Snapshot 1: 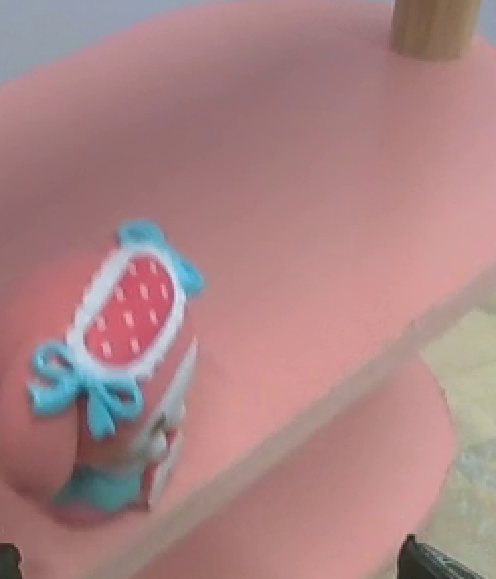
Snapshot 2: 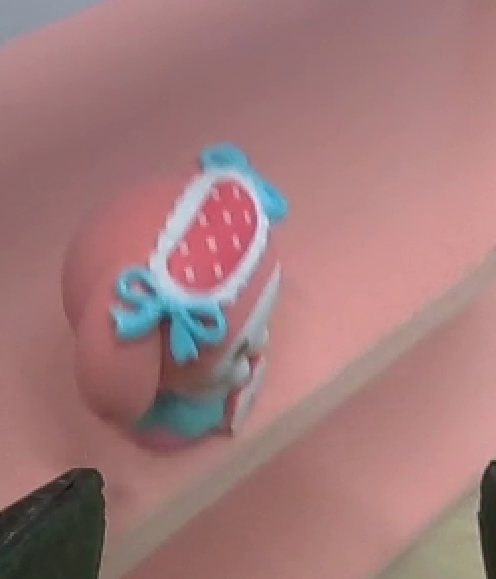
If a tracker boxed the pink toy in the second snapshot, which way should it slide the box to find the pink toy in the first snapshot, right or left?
left
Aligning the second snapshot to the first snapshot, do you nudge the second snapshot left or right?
left
